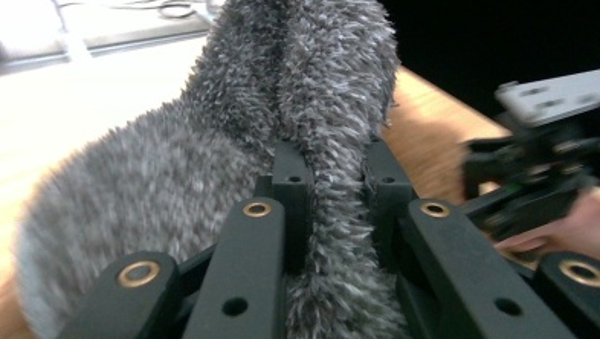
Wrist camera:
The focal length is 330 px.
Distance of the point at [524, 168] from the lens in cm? The distance from the camera to the point at [524, 168] is 23.0cm.
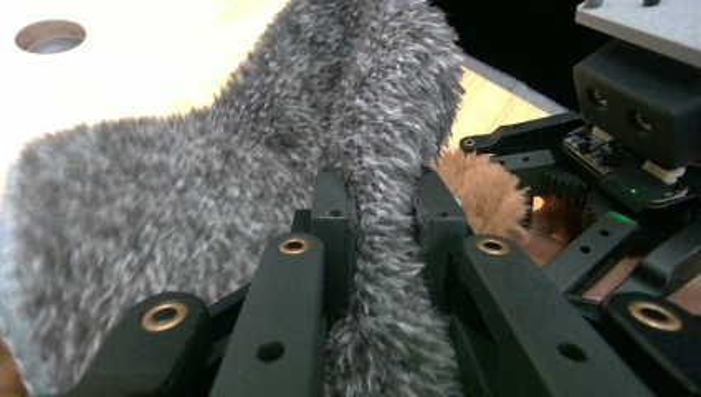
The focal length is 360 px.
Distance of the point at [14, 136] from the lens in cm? The distance from the camera to the point at [14, 136] is 23.7cm.
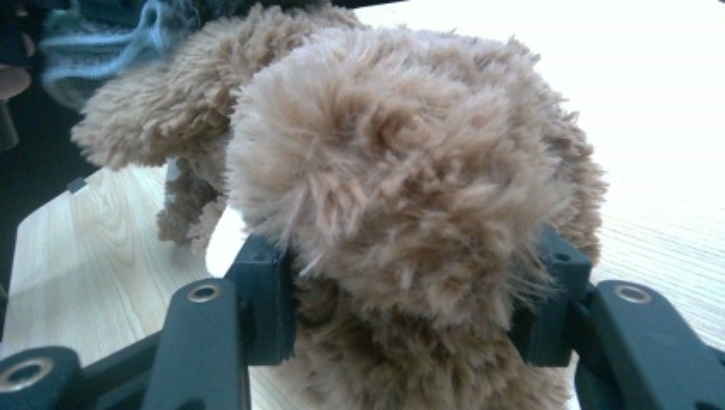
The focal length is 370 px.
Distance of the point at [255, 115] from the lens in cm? The distance from the camera to the point at [255, 115] is 8.1cm.
